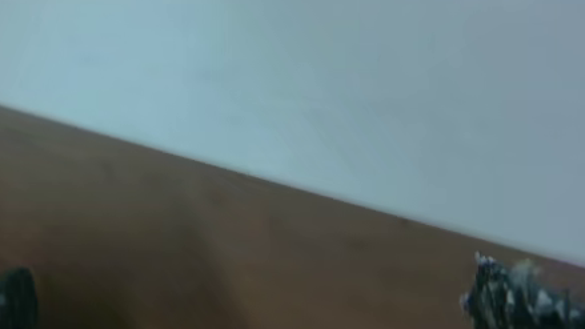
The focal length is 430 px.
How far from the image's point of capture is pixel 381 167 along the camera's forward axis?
2.034 ft

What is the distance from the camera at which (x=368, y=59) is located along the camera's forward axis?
580 millimetres

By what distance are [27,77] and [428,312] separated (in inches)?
32.48

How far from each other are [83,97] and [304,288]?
57.9cm

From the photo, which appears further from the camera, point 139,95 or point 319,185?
point 139,95

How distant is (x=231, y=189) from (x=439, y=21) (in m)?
0.348

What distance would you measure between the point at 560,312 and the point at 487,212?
1.821 feet

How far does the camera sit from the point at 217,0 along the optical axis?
623 millimetres

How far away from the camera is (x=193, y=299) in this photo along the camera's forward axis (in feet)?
1.328

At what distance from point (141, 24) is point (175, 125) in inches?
6.86

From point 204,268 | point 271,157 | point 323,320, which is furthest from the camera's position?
point 271,157

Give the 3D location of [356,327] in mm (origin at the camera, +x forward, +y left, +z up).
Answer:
(405, -57, -148)

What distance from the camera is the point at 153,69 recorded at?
0.700m

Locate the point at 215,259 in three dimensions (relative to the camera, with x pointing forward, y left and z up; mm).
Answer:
(467, 85, -103)

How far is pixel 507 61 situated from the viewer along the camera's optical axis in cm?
53.0

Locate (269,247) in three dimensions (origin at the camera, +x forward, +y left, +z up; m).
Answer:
(0.504, 0.027, -0.096)

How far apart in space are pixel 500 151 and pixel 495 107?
5.6cm

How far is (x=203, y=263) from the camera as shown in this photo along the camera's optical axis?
45.9 centimetres

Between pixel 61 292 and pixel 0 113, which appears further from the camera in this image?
pixel 0 113

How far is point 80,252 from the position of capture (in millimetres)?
442

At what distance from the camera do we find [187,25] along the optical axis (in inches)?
25.70

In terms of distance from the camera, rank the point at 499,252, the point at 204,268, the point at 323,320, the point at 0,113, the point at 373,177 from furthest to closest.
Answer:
the point at 0,113 → the point at 373,177 → the point at 499,252 → the point at 204,268 → the point at 323,320

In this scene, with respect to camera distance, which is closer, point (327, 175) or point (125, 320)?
point (125, 320)
